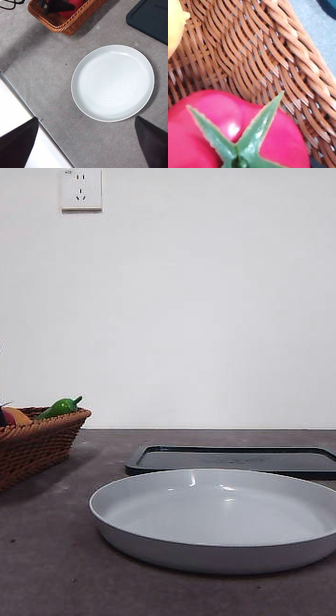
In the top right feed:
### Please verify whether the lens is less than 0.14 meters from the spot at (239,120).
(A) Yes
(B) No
(A) Yes

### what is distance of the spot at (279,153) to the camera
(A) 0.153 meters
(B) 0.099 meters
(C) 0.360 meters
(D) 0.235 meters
(B) 0.099 meters

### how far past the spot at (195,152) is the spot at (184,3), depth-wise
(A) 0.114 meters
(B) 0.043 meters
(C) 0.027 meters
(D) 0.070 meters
(A) 0.114 meters

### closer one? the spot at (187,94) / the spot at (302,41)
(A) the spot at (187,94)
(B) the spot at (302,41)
(B) the spot at (302,41)

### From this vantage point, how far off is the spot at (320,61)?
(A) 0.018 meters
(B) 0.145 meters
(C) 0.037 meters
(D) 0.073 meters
(B) 0.145 meters

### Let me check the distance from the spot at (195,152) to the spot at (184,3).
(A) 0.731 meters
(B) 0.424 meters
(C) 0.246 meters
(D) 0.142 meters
(D) 0.142 meters

